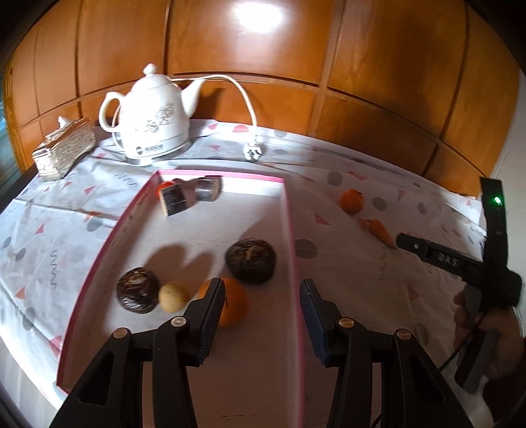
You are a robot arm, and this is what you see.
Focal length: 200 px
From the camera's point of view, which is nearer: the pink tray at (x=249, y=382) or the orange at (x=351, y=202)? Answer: The pink tray.
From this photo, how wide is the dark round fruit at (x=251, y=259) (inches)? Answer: Roughly 1.8 inches.
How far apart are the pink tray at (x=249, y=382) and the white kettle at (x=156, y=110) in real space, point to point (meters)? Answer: Close to 0.392 meters.
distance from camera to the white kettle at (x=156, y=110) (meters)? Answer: I'd estimate 0.270 meters.
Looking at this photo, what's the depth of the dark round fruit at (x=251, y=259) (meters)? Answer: Approximately 0.173 meters.
